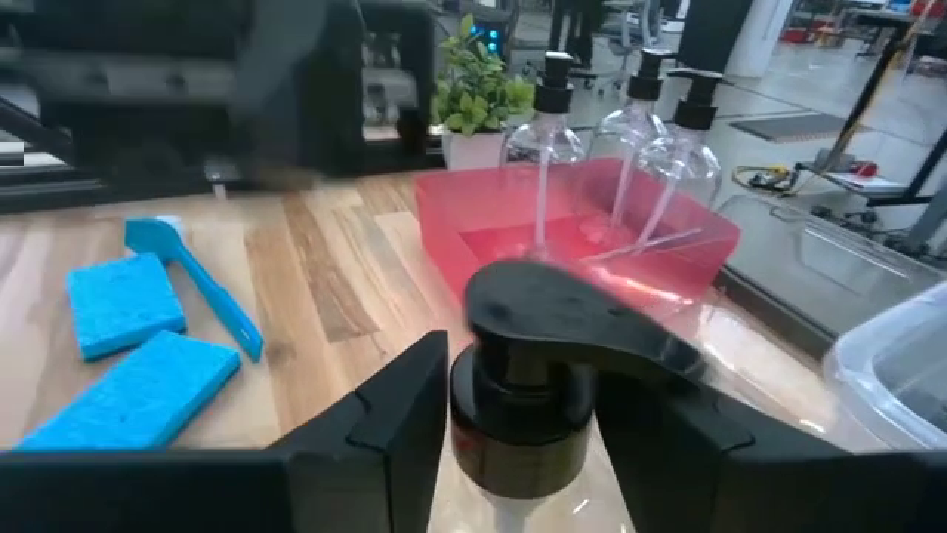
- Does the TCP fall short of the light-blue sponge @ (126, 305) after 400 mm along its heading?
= No.
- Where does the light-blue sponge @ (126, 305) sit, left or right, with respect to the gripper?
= left
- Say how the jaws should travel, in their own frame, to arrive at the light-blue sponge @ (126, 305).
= Left: 254 mm / down: 82 mm / forward: 206 mm.
